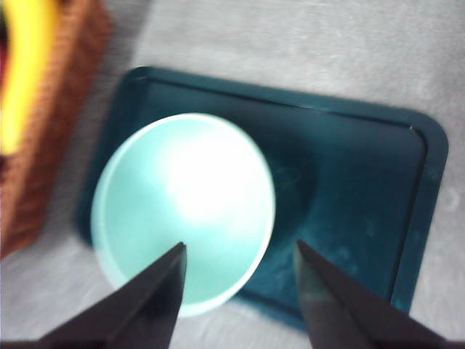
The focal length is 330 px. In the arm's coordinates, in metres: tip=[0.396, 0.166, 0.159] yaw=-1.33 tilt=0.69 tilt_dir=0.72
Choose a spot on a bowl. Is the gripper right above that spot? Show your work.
Bowl: at (182, 210)
Spot straight below the gripper: (298, 251)
Gap right in the picture ≈ -0.089 m
Gap up in the picture ≈ 0.031 m
Picture right, in the arm's axes = (cos(yaw), sin(yaw)) = (cos(-1.33), sin(-1.33)) = (0.238, -0.971)
Picture up, in the arm's axes = (-sin(yaw), cos(yaw)) = (0.971, 0.238)
Move = gap right × picture right + gap up × picture up = -0.089 × (0.238, -0.971) + 0.031 × (0.971, 0.238) = (0.009, 0.094) m
Goal = tip + move = (0.396, 0.166) + (0.009, 0.094) = (0.405, 0.260) m
Distance to move = √(0.009² + 0.094²) = 0.094 m
Lined up (within 0.02 m)? 0.094 ≥ 0.02, so no
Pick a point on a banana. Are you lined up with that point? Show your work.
Banana: at (25, 80)
Spot straight below the gripper: (298, 251)
Gap right in the picture ≈ -0.208 m
Gap up in the picture ≈ 0.137 m
Picture right, in the arm's axes = (cos(yaw), sin(yaw)) = (cos(-1.33), sin(-1.33)) = (0.238, -0.971)
Picture up, in the arm's axes = (-sin(yaw), cos(yaw)) = (0.971, 0.238)
Move = gap right × picture right + gap up × picture up = -0.208 × (0.238, -0.971) + 0.137 × (0.971, 0.238) = (0.084, 0.235) m
Goal = tip + move = (0.396, 0.166) + (0.084, 0.235) = (0.480, 0.401) m
Distance to move = √(0.084² + 0.235²) = 0.250 m
Lined up (within 0.02 m)? 0.250 ≥ 0.02, so no
